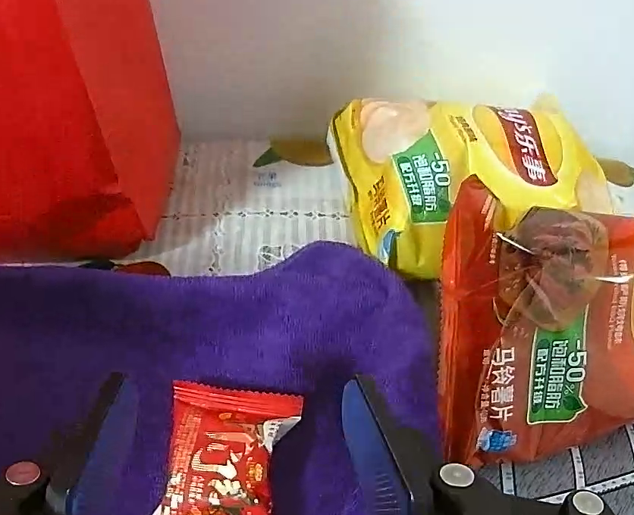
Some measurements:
> Say how much deeper the spot at pixel 520,195 sits than the spot at pixel 472,242. Report lengths in m. Tell me briefly.
Approximately 0.033 metres.
> Say how much deeper the spot at pixel 363,47 sits than the spot at pixel 45,401. Report lengths in m. Tell me briefly.
Approximately 0.086 metres.
> Say how much deeper the spot at pixel 78,269 sits than the spot at pixel 471,491. Report lengths in m. Tell me briefly.
Approximately 0.123 metres.
> Tell me how far into the scene the spot at pixel 527,107 sits, measured from the camera. Report lengths in m. Tell me briefly.
Close to 0.316 metres.
